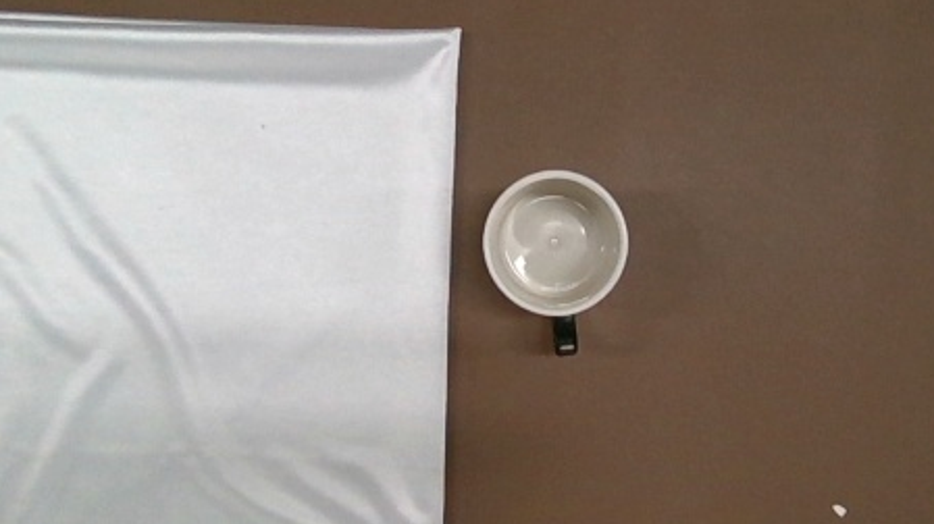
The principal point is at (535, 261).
Prompt: Roughly where is the white mug relative to the camera, in centimetres? Use x right, y forward, z up for the axes and give x, y, z.
Response: (1.6, 60.7, 2.2)

